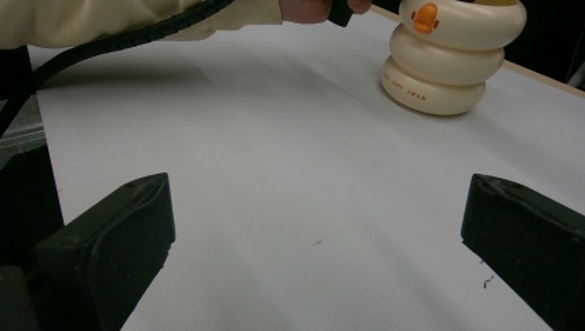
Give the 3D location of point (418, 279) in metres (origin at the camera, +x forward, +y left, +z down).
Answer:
(0.166, -0.070, 0.063)

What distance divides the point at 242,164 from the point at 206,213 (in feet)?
0.161

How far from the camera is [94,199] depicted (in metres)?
0.189

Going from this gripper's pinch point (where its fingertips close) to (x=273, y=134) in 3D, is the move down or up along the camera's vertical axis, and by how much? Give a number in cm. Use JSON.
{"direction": "up", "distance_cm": 3.2}

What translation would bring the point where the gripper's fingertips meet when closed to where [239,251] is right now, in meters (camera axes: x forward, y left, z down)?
(0.058, 0.039, 0.043)

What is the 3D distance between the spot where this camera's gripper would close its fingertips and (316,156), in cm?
12.5

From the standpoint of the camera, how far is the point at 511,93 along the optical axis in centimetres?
34.1

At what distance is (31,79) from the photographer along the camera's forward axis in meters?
0.277

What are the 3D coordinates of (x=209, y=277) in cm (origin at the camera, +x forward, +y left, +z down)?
(15.8, 4.4, 6.0)

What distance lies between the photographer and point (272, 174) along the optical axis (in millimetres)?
218

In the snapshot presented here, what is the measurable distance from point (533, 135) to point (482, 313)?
8.18 inches

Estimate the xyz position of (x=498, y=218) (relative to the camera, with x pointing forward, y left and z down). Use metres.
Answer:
(0.078, -0.054, 0.014)

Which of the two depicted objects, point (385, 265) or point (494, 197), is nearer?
point (494, 197)

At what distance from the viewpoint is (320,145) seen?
9.69 inches

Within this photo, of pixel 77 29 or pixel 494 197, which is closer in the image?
pixel 494 197

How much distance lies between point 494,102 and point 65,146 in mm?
404

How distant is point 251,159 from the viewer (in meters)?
0.228

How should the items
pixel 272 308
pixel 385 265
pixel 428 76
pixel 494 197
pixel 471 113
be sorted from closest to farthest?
pixel 494 197 → pixel 272 308 → pixel 385 265 → pixel 428 76 → pixel 471 113

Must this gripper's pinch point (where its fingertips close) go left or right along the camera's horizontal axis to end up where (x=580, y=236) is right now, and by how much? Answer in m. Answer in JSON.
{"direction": "right", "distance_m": 0.049}

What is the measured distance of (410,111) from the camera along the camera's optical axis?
11.64 inches

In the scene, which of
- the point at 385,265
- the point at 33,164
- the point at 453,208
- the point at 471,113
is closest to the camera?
the point at 385,265

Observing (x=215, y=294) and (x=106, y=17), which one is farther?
(x=106, y=17)

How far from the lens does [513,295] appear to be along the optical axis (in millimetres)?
163

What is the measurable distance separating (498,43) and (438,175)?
0.119 m

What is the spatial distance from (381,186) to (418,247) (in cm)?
5.1

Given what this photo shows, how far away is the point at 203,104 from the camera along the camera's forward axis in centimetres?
28.0

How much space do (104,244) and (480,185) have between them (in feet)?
0.305
